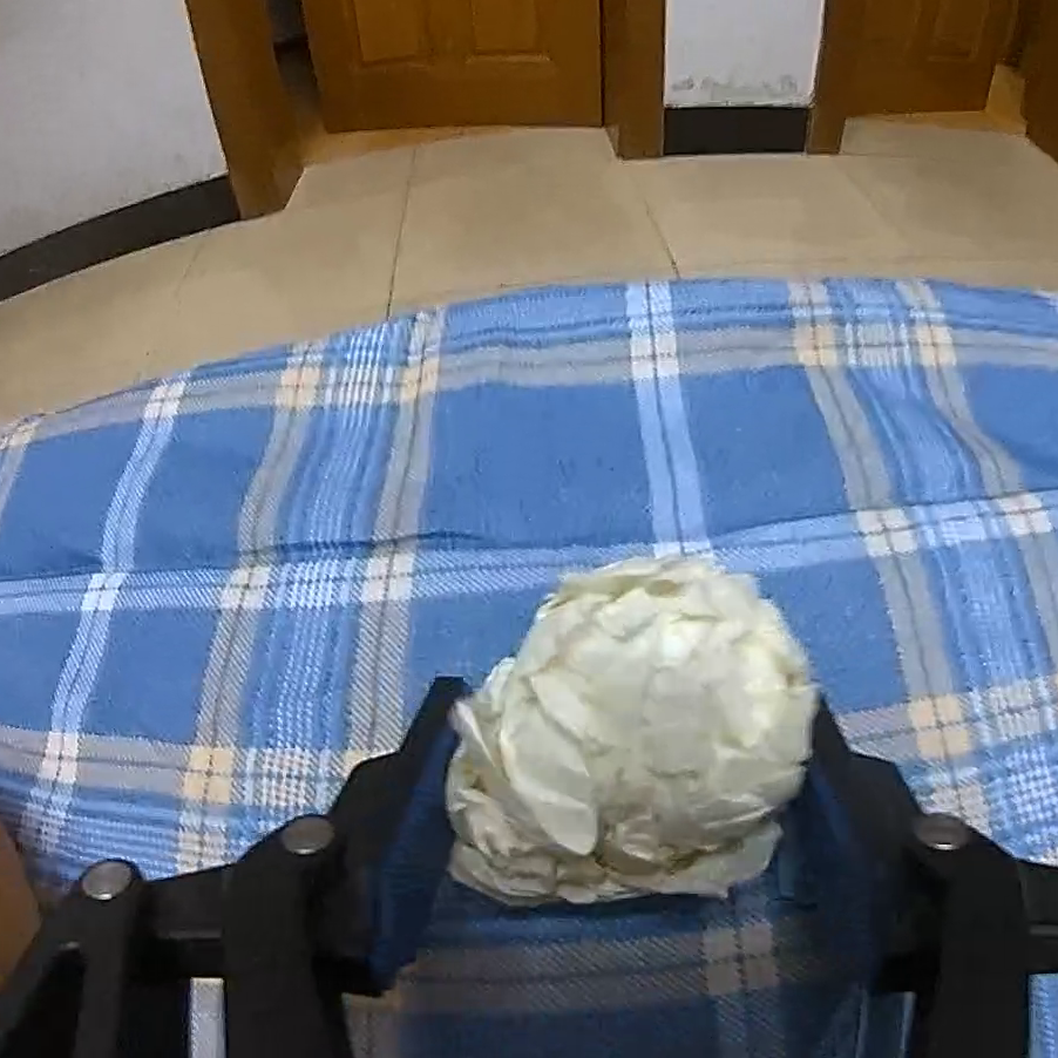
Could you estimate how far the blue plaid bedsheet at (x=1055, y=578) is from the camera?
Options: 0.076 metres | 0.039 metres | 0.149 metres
0.149 metres
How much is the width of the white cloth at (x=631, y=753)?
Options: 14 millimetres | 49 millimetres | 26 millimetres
49 millimetres
